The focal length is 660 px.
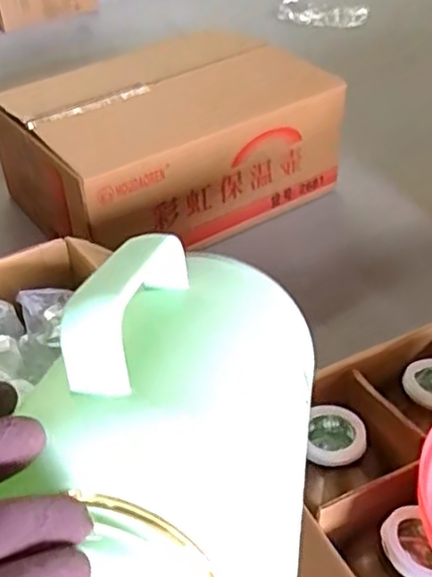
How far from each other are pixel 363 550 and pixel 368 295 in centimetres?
77.1

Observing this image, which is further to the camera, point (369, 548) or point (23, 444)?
point (369, 548)

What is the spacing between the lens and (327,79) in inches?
59.54

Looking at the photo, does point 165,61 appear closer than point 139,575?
No

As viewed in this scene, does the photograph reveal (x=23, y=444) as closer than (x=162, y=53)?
Yes

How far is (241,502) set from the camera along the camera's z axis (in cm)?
24.1

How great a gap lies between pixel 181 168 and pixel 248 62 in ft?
1.190

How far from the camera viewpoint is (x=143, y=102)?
1.370 m

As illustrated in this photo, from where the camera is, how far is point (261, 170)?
4.843 ft

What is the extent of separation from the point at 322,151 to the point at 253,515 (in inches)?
53.78

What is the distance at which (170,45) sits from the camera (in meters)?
1.634

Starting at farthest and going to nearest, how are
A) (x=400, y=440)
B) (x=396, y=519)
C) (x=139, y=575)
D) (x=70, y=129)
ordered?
1. (x=70, y=129)
2. (x=400, y=440)
3. (x=396, y=519)
4. (x=139, y=575)

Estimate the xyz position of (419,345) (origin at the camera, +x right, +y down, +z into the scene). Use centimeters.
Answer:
(19.8, 5.5, 66.1)

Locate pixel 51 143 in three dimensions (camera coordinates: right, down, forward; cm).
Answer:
(-34.1, -30.0, 133.7)

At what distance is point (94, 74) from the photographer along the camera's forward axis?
148.4cm

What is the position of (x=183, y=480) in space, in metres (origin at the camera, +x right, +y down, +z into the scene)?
(-0.012, 0.068, 0.231)

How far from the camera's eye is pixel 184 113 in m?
1.385

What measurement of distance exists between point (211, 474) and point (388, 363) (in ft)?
1.482

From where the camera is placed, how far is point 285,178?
1.521m

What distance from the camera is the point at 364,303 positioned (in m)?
1.248

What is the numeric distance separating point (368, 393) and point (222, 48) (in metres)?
1.188

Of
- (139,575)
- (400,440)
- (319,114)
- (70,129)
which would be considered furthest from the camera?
(319,114)
